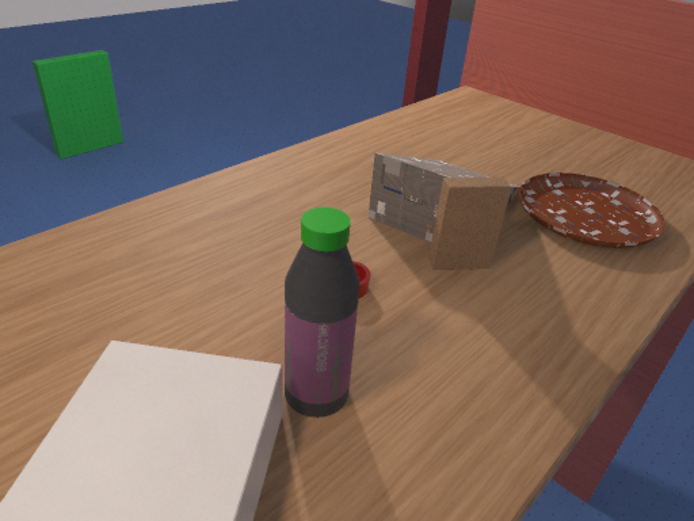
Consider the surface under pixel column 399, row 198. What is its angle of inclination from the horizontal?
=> Approximately 90 deg
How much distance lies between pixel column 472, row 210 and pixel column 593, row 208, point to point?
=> Approximately 25 centimeters
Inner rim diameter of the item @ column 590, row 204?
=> Approximately 16 centimeters
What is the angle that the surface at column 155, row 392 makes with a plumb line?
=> Approximately 90 deg
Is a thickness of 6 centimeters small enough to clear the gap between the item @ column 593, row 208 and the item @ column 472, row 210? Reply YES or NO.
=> YES
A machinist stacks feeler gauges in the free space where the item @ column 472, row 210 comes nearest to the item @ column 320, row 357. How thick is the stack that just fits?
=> Approximately 17 centimeters
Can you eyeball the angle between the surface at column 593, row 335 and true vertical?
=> Approximately 90 deg
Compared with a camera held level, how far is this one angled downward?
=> Approximately 36 deg
